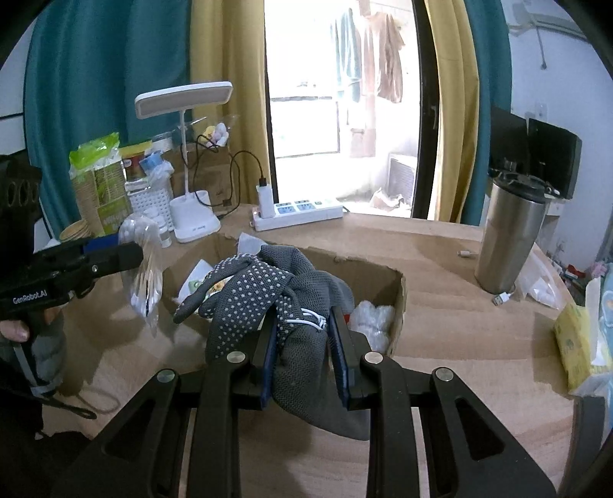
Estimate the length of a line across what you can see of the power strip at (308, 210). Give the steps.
Physical span ≈ 18.8 cm
Opposite edges: (252, 220), (341, 205)
Span in pixels = √((341 − 252)² + (220 − 205)²) = 90 px
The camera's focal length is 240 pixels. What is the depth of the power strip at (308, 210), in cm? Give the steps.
Depth = focal length × physical span ÷ span in pixels = 240 × 18.8 ÷ 90 = 50.1 cm
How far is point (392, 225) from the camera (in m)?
0.460
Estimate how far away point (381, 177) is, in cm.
246.1
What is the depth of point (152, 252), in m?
0.150
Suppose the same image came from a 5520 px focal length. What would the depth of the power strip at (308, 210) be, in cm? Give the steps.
Depth = focal length × physical span ÷ span in pixels = 5520 × 18.8 ÷ 90 = 1153.1 cm
